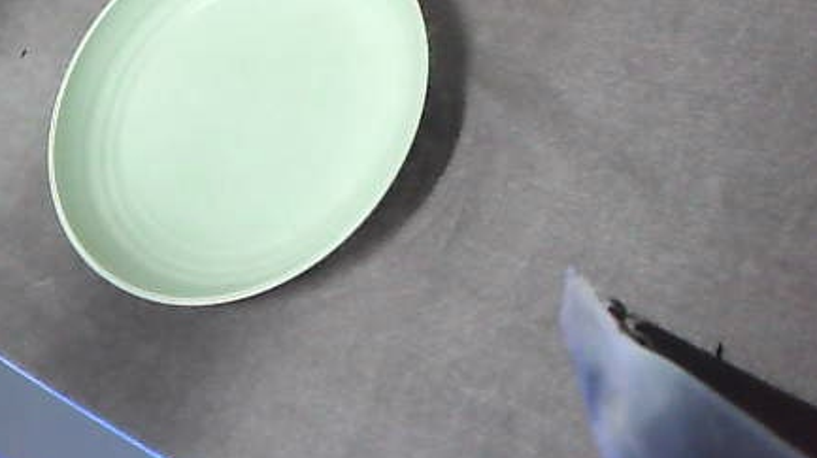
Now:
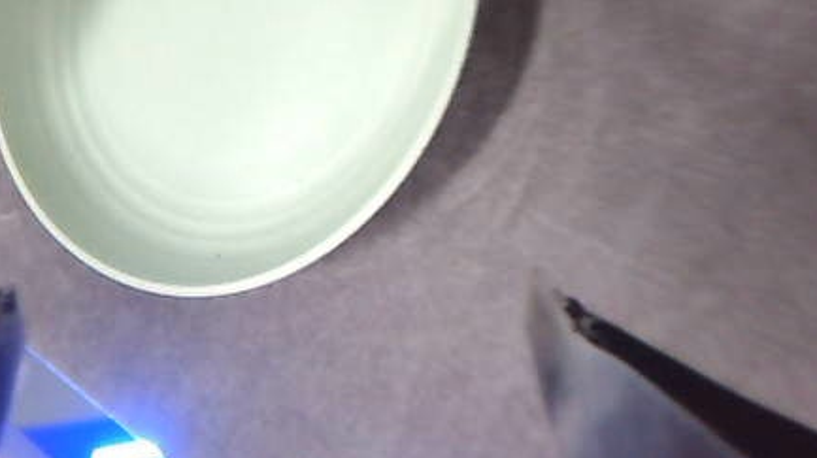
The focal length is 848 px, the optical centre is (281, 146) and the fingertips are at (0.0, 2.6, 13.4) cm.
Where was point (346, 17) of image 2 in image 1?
[331, 116]
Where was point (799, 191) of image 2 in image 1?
[629, 209]
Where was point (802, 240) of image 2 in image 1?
[634, 239]
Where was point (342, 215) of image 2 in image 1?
[323, 241]
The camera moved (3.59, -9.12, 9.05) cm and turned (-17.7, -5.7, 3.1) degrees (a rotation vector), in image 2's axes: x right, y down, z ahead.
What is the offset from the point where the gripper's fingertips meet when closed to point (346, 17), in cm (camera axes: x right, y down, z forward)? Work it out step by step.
Same point in image 1: (331, 116)
Lens distortion: small
Corrected for the turn = (331, 116) rotated by (17.7, 5.7, -3.1) degrees = (414, -165)
Disparity in y = -165 - 17 = -182 px
Pixels from centre = -165 - 146 = -311 px
Depth = (focal length * move down - pixels from centre * move ahead) / disparity = (848 * (-9.12) - (-311) * 9.05) / (-182) = (-7733.76 - (-2814.55)) / (-182) = -4919.21 / (-182) = 27.0 cm
Right of the camera = (x - centre x) * depth / focal length = (346 - 281) * 27.0 / 848 = 2.1 cm
Down from the camera = (y - centre y) * depth / focal length = (17 - 146) * 27.0 / 848 = -4.1 cm
From the fingertips = (right, down, depth) - fingertips = (2.1, -4.1, 27.0) - (0.0, 2.6, 13.4) = (2.1, -6.7, 13.6) cm
If I closed now, would that point be between the fingertips? no
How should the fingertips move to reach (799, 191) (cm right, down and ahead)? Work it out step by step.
Same point in image 1: (629, 209)
Lens distortion: small
Corrected for the turn = (629, 209) rotated by (17.7, 5.7, -3.1) degrees = (741, -84)
Disparity in y = -84 - 191 = -275 px
Pixels from centre = -84 - 146 = -230 px
Depth = (focal length * move down - pixels from centre * move ahead) / disparity = (848 * (-9.12) - (-230) * 9.05) / (-275) = (-7733.76 - (-2081.5)) / (-275) = -5652.26 / (-275) = 20.6 cm
Right of the camera = (x - centre x) * depth / focal length = (799 - 281) * 20.6 / 848 = 12.6 cm
Down from the camera = (y - centre y) * depth / focal length = (191 - 146) * 20.6 / 848 = 1.1 cm
From the fingertips = (right, down, depth) - fingertips = (12.6, 1.1, 20.6) - (0.0, 2.6, 13.4) = (12.6, -1.5, 7.2) cm
If I closed now, would that point be between the fingertips? no
